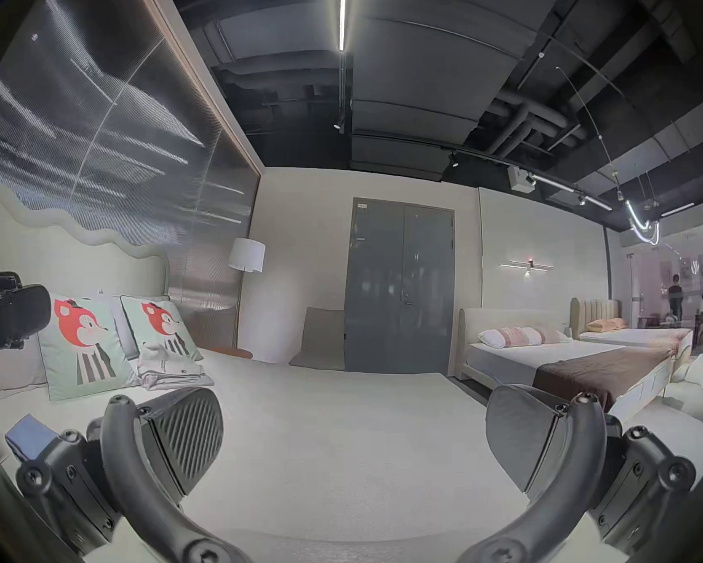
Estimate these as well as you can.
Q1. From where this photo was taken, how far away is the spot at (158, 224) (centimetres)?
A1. 134

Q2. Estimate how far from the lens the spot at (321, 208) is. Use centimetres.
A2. 310

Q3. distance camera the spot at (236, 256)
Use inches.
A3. 88

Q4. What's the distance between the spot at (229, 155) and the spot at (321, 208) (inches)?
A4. 54

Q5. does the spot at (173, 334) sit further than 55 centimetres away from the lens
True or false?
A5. true

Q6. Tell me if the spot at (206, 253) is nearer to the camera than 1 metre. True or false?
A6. false

